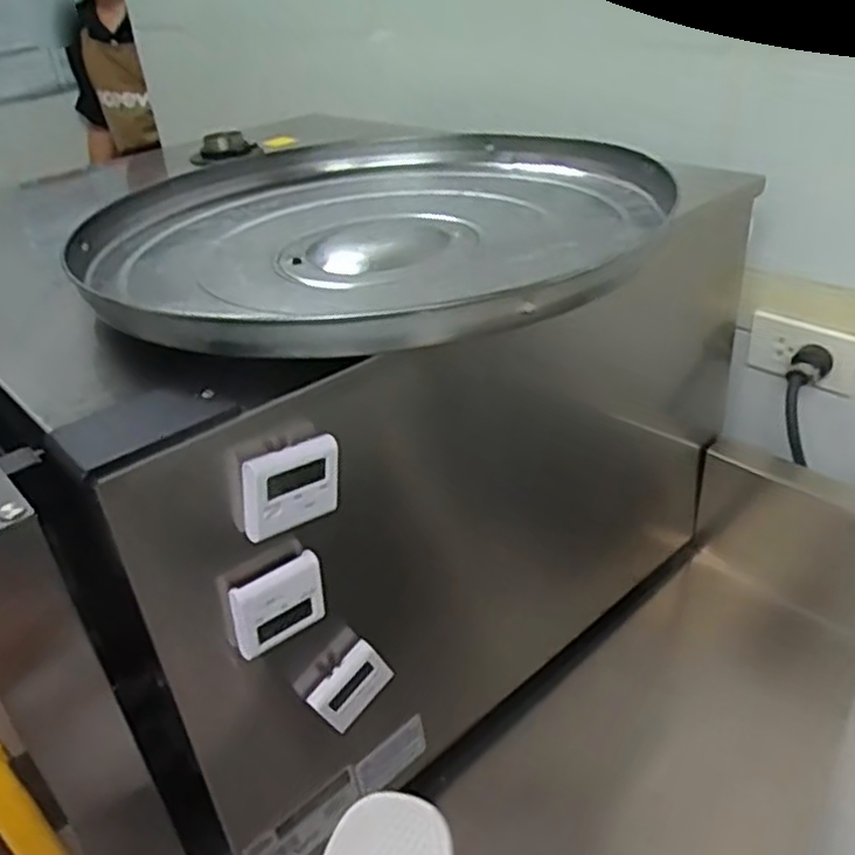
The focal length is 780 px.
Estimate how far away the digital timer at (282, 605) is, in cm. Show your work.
Opposite edges: (232, 626), (322, 580)
Real size ≈ 6.4 cm
Size in the image = √((322 - 232)² + (626 - 580)²) = 101 px
Depth = focal length · real size / size in the image = 780 · 6.4 / 101 = 49.4 cm
